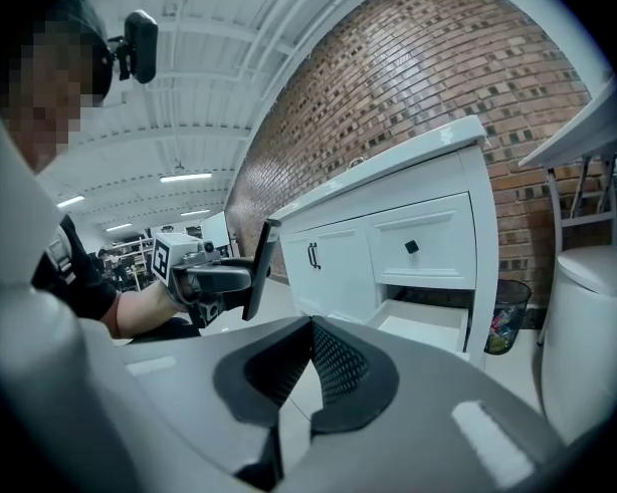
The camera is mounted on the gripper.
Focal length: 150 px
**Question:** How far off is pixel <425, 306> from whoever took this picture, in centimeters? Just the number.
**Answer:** 37.1

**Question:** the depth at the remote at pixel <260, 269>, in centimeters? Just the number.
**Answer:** 18.5

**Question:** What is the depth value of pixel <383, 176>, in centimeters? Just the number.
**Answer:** 36.6

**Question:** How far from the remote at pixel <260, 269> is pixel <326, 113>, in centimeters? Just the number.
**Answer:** 135.9

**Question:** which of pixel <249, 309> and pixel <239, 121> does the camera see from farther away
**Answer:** pixel <239, 121>

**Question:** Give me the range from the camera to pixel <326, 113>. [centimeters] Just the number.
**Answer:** 97.3

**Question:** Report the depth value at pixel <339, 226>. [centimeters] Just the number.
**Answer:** 53.9

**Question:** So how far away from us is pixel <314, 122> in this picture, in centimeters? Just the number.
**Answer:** 109.9

